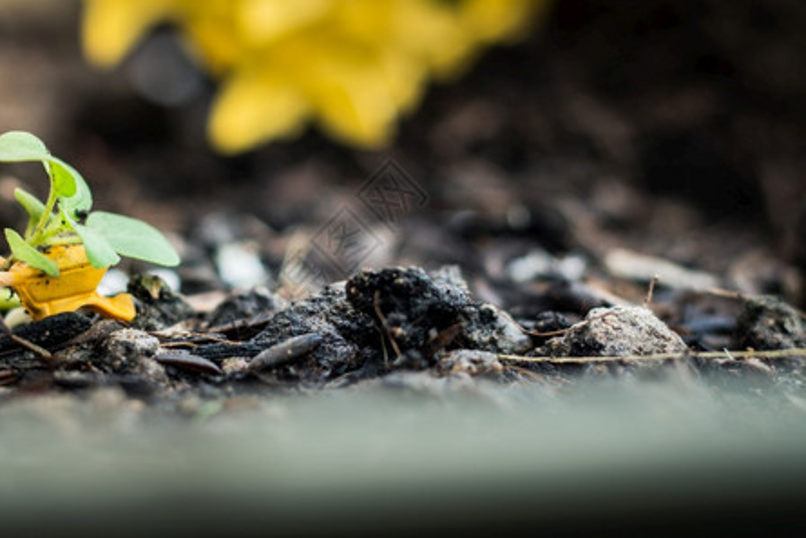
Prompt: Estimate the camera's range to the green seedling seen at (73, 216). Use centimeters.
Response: 15.3 centimeters, roughly.

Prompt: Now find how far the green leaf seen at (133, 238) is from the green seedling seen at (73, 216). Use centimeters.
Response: Best guess: 0.9 centimeters.

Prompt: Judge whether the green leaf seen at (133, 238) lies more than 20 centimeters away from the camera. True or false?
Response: false

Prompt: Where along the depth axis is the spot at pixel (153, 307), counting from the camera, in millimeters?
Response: It's roughly 170 millimeters from the lens.

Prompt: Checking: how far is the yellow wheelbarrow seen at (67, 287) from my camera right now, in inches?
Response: It's about 6.0 inches away.

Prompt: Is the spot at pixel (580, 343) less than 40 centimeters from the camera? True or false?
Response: true

